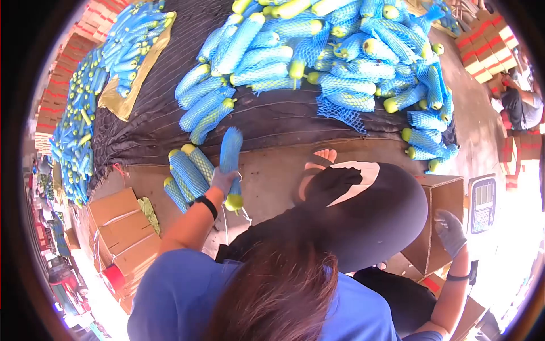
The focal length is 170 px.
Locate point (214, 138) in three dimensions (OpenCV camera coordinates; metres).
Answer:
(-0.317, -0.152, 0.697)

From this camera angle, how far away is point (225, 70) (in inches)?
21.07

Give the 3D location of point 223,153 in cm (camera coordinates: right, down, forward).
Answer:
(-22.3, -7.2, 57.7)

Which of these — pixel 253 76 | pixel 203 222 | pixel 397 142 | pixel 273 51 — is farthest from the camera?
pixel 397 142

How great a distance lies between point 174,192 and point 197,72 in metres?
0.541

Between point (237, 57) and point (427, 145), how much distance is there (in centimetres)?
86.4

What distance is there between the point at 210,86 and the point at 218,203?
483 millimetres

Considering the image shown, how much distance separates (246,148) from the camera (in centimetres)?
69.0

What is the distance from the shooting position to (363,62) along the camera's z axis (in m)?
0.482

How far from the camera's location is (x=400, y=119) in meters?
0.672

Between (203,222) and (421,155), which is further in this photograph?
(421,155)

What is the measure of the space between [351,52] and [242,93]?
0.476 meters

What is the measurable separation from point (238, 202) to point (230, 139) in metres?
0.219

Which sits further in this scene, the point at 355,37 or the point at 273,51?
the point at 273,51

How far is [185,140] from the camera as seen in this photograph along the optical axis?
68.5cm

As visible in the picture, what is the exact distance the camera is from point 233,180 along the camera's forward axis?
542 mm

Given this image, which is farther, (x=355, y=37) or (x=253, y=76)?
(x=253, y=76)

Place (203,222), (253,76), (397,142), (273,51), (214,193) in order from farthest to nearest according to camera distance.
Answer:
1. (397,142)
2. (253,76)
3. (273,51)
4. (214,193)
5. (203,222)

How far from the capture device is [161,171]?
714mm

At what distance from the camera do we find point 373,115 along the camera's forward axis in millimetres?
672

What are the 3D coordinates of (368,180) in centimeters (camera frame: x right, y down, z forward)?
(11.2, 0.9, 22.3)

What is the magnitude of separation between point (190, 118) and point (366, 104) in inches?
28.50

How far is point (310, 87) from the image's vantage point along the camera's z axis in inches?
26.53
